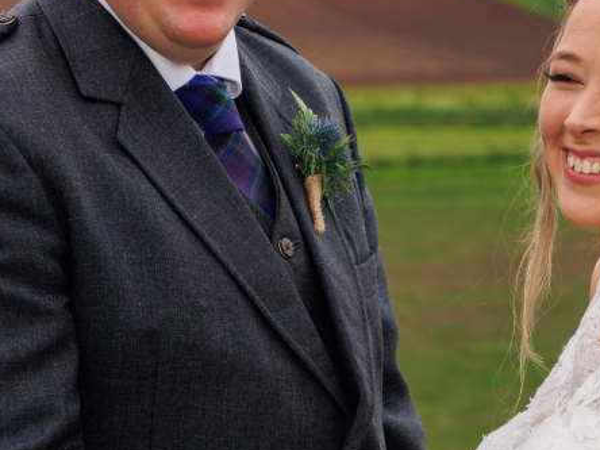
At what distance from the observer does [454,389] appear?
577 inches

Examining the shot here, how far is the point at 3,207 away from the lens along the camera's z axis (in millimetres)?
2412

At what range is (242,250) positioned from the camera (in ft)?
8.59

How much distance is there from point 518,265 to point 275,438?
1246 mm

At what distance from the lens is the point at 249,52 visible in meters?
3.17

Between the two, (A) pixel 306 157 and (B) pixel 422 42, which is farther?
(B) pixel 422 42

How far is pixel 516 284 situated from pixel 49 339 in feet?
5.45

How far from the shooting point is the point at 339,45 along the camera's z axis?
57453 mm

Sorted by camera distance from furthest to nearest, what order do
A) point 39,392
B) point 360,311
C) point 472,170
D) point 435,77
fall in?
point 435,77, point 472,170, point 360,311, point 39,392

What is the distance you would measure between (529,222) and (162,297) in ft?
4.61

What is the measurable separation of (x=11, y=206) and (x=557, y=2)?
1.51 meters

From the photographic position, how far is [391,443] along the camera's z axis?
3.17m

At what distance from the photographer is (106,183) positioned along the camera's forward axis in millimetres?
2537

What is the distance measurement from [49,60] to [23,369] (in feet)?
2.06

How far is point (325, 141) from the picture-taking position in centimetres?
290

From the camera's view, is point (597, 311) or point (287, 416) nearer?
point (287, 416)

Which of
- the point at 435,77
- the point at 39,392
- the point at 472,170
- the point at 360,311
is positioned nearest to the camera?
the point at 39,392

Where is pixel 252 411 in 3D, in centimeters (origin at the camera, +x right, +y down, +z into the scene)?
(-9, 35, 258)

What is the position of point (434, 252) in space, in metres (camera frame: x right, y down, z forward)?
(2.20, 0.44, 21.63)

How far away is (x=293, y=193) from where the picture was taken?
284 centimetres

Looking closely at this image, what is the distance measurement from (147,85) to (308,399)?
0.70 metres

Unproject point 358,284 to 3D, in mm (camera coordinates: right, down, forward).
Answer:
(131, 130, 2939)

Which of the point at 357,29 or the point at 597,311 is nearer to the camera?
the point at 597,311
